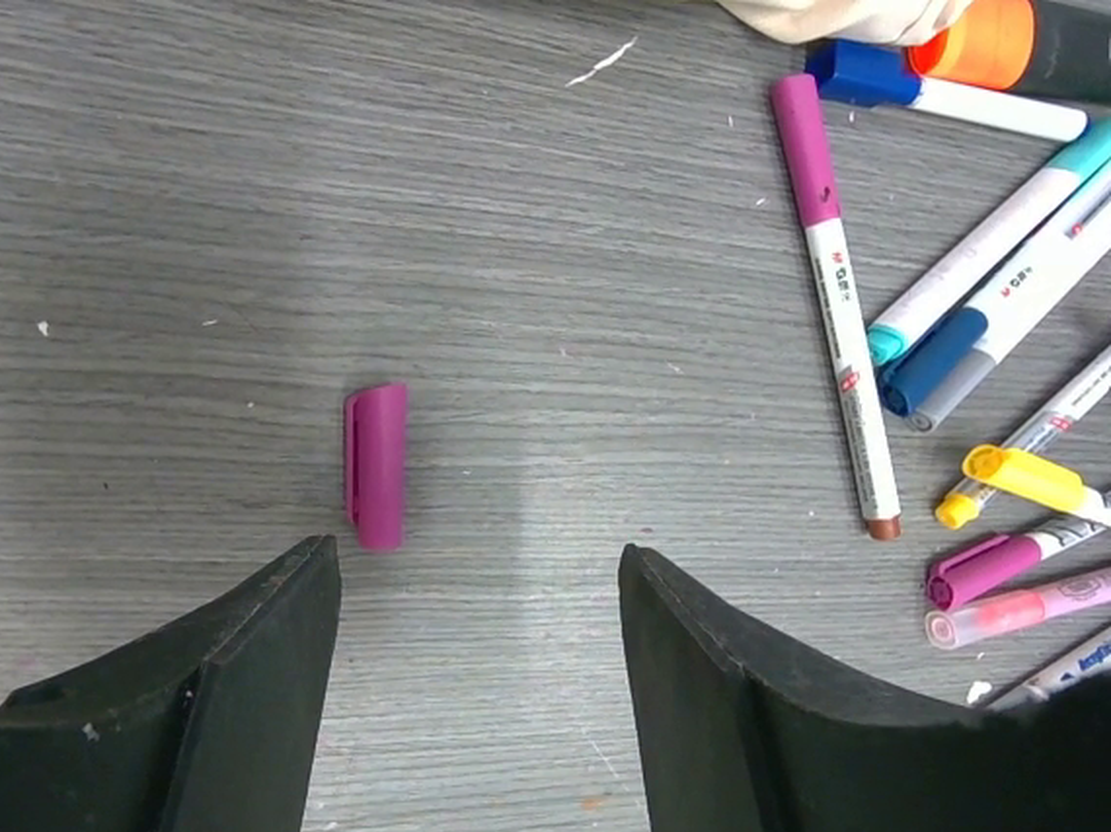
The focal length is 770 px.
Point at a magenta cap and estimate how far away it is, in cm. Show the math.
Location: (377, 410)
Edges: (376, 388), (376, 550)
Apparent size = 550 - 388 = 162 px
True size: about 4.1 cm
Distance = focal length * true size / apparent size = 770 * 4.1 / 162 = 19.5 cm
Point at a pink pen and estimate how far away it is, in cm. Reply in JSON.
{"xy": [1008, 612], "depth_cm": 25.2}
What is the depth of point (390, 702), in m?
0.205
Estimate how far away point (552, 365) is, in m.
0.211
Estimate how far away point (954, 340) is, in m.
0.237
